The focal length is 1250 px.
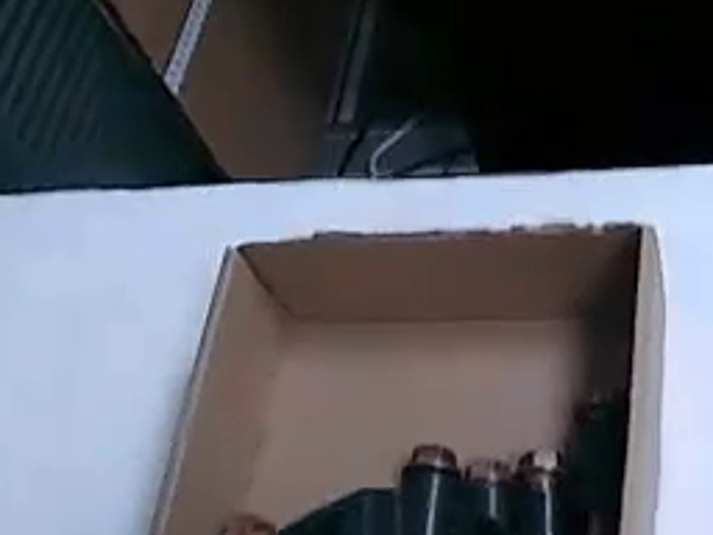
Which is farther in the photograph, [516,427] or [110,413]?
[110,413]

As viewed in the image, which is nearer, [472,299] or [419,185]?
[472,299]

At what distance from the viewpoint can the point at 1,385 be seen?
0.533 metres

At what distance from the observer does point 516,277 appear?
44.6 cm

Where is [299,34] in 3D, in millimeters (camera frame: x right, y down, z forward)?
(-70, -293, 1628)

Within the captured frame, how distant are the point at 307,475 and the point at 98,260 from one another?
160 millimetres

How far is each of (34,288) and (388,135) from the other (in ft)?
3.499

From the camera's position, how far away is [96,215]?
0.578 metres

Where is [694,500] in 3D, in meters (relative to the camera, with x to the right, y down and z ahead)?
(0.112, 0.077, 0.403)

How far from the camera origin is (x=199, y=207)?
22.06 inches

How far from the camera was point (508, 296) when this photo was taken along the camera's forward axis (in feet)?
1.499

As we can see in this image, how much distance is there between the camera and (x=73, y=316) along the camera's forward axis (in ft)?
1.786

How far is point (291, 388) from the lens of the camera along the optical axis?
0.480 meters

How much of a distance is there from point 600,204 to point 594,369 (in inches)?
3.05

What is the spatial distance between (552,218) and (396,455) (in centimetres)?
11.6

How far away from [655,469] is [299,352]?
0.509 ft

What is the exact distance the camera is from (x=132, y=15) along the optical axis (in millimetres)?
1318

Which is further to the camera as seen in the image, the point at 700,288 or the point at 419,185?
the point at 419,185

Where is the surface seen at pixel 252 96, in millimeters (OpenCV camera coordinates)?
(-121, -200, 1509)

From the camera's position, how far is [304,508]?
0.447 metres

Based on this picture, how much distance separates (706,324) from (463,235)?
0.309ft
